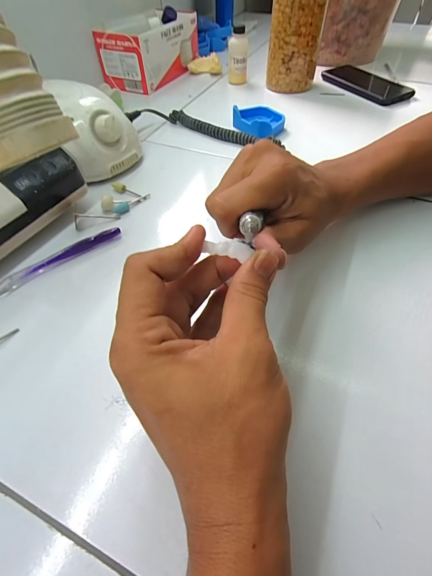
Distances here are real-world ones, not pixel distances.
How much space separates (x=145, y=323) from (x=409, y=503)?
0.179 meters

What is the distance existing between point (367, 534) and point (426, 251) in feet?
0.829

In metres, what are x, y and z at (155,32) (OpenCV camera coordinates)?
(-0.106, -0.452, 0.514)

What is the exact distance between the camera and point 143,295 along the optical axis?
14.3 centimetres

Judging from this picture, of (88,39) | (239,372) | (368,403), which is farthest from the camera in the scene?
(88,39)

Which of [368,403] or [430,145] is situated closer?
[368,403]

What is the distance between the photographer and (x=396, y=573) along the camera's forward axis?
0.147 meters

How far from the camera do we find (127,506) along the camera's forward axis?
16.8 cm

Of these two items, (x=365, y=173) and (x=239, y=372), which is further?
(x=365, y=173)

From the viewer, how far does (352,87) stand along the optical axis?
0.530 m

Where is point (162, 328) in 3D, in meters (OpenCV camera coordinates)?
(-0.026, 0.020, 0.142)

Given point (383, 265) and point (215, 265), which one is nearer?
point (215, 265)

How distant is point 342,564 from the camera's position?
0.498ft

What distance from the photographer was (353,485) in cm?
17.5

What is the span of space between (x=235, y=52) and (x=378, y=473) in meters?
0.655

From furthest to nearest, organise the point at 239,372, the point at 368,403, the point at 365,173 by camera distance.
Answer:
the point at 365,173
the point at 368,403
the point at 239,372

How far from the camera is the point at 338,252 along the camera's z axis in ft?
0.940

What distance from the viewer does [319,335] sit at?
0.781 feet

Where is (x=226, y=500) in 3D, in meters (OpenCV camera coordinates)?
(0.004, 0.084, 0.115)

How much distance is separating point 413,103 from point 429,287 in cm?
43.4

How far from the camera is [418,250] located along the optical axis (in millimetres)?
291

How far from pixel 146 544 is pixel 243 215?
20.1 cm

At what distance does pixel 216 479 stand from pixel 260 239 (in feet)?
0.444
